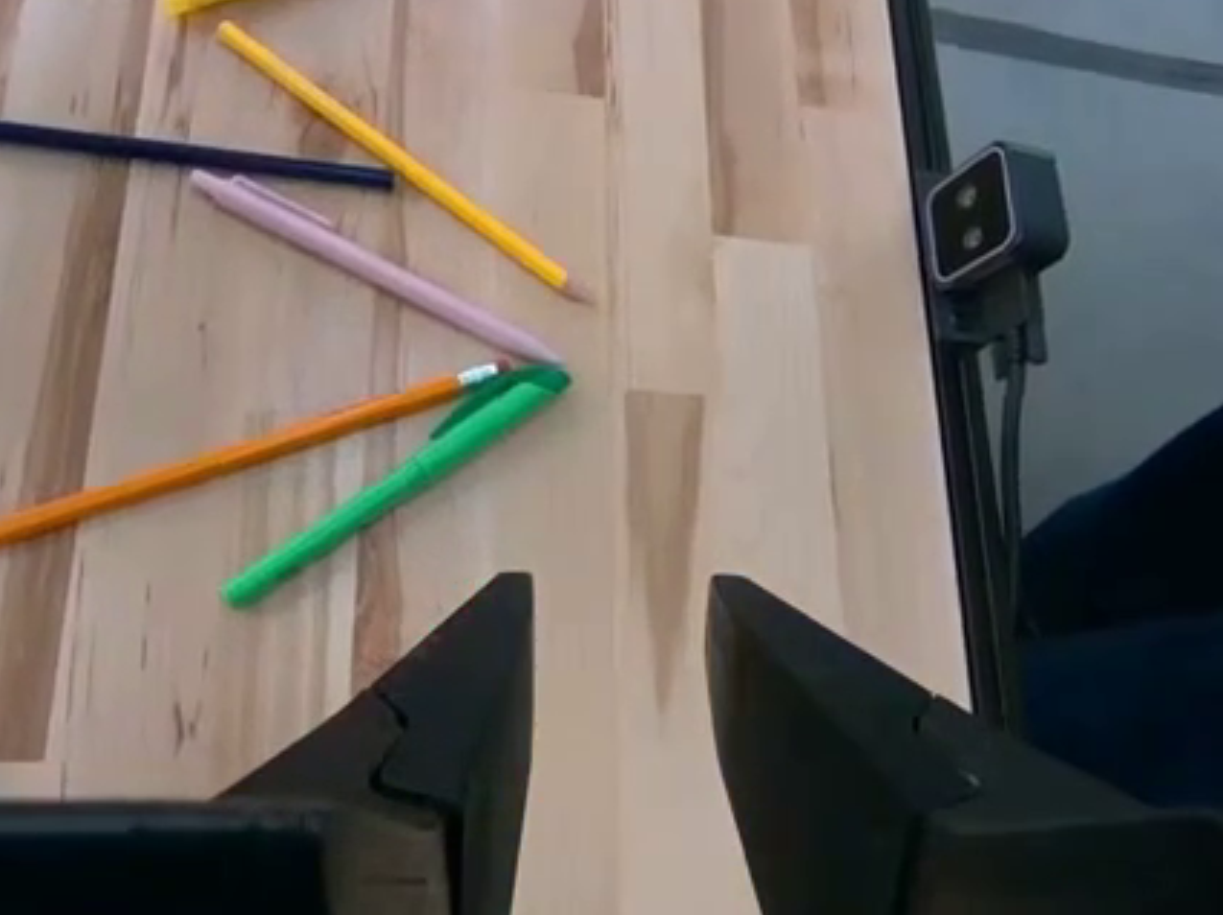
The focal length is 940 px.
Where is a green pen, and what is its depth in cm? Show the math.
Location: (507, 398)
Edge pixels: (225, 600), (551, 369)
Apparent size = sqrt((551 - 225)**2 + (600 - 369)**2) = 400 px
True size ~ 13.6 cm
Distance from the camera = focal length * true size / apparent size = 940 * 13.6 / 400 = 32.0 cm
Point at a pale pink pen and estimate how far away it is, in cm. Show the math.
Location: (246, 197)
Edge pixels: (196, 173), (559, 360)
Apparent size = sqrt((559 - 196)**2 + (360 - 173)**2) = 408 px
True size ~ 14.7 cm
Distance from the camera = focal length * true size / apparent size = 940 * 14.7 / 408 = 33.9 cm
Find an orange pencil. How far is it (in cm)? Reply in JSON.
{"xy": [30, 522], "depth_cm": 29.1}
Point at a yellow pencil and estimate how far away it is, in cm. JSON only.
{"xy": [234, 35], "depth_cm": 35.1}
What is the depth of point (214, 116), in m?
0.346
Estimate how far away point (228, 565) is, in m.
0.306
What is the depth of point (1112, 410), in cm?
150.2
